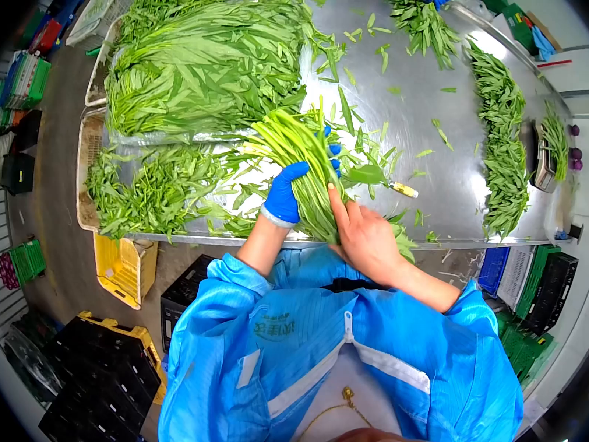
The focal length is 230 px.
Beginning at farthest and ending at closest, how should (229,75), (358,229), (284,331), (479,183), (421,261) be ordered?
(421,261)
(479,183)
(229,75)
(358,229)
(284,331)

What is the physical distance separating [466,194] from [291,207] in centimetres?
64.8

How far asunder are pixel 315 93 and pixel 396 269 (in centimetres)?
49.0

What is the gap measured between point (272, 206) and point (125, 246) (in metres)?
1.478

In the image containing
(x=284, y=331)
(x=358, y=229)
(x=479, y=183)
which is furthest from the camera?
(x=479, y=183)

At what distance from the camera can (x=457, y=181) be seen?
1.988 ft

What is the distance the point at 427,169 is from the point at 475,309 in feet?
1.545

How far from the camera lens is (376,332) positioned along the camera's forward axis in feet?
0.695

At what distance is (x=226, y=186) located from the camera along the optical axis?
58.1 centimetres

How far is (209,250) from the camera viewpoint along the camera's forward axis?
4.510ft

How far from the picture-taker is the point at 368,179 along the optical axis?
14.96 inches

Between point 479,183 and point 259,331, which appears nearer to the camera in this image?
point 259,331

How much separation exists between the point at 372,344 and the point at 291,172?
0.249 meters

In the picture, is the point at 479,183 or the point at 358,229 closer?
the point at 358,229

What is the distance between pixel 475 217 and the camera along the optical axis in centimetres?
63.4

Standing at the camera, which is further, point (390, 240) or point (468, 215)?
point (468, 215)

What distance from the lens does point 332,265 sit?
0.393m

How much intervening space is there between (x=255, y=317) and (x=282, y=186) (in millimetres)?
195

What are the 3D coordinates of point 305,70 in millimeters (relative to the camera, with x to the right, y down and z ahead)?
(27, -391, 492)

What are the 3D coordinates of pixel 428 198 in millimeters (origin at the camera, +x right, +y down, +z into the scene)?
(419, -72, 620)

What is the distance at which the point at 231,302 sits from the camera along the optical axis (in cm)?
34.7

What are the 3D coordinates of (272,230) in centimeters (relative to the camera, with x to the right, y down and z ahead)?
(-3.7, 1.7, 38.6)

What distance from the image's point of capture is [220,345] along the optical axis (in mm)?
209
